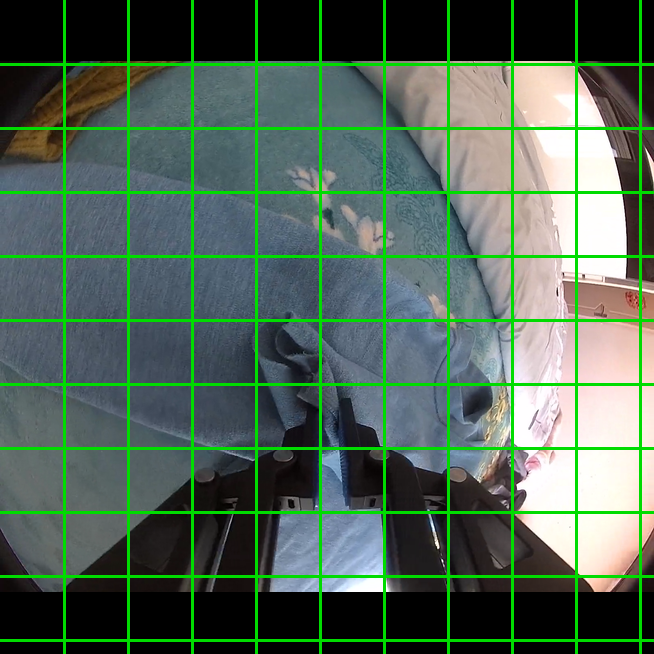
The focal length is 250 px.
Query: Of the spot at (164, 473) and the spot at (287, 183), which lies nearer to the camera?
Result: spot at (164, 473)
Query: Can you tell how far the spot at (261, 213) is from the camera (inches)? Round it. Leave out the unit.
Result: 4
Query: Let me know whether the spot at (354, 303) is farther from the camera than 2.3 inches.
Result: Yes.
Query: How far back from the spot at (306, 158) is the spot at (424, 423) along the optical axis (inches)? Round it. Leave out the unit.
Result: 3
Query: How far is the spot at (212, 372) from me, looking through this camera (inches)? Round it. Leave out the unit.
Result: 4
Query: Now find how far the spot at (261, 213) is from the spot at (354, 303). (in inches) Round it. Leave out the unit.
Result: 3
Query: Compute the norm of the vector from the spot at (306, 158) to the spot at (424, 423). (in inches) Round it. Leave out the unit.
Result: 9
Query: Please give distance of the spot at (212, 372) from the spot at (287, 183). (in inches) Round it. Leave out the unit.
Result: 4
